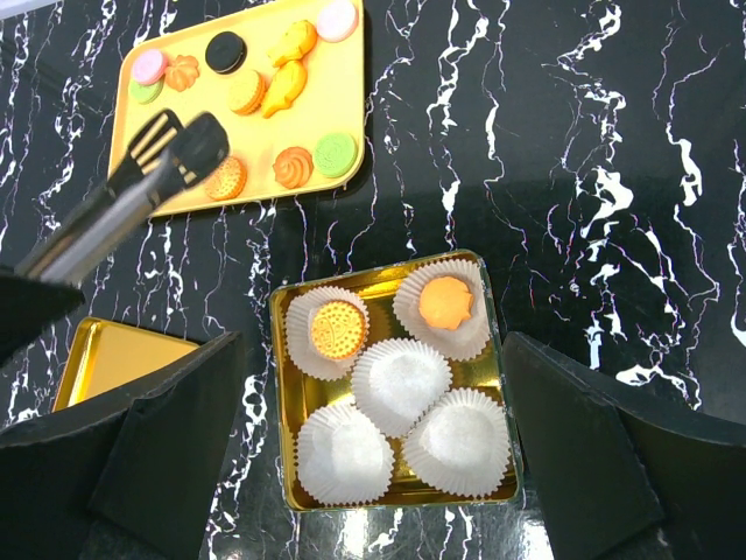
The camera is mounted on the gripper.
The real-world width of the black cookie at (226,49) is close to 0.05 m.
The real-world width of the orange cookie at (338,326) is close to 0.05 m.
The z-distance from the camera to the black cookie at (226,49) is 0.49 m.
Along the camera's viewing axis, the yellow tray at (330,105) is 0.44 m out.
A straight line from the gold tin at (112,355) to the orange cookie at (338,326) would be 0.27 m long.
